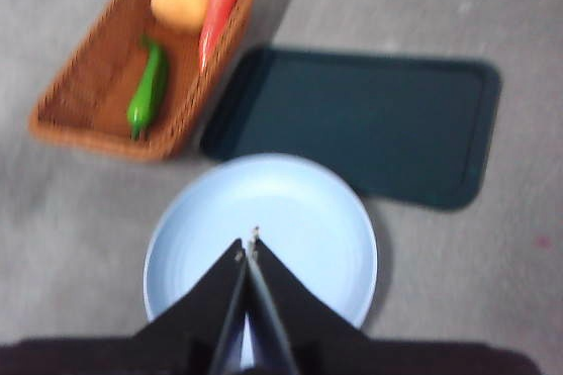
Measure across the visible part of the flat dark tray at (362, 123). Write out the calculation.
Real span ~ 27.1 cm
Edge pixels: (225, 88), (490, 141)
Span in the image = sqrt((490 - 225)**2 + (141 - 88)**2) = 270 px
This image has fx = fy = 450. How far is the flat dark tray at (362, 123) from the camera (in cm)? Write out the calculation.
Depth = focal length * real span / span in the image = 450 * 27.1 / 270 = 45.2 cm
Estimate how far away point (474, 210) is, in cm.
37.0
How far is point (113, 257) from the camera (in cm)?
45.3
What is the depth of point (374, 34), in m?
0.50
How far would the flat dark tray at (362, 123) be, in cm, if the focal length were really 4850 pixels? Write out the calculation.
Depth = focal length * real span / span in the image = 4850 * 27.1 / 270 = 486.8 cm
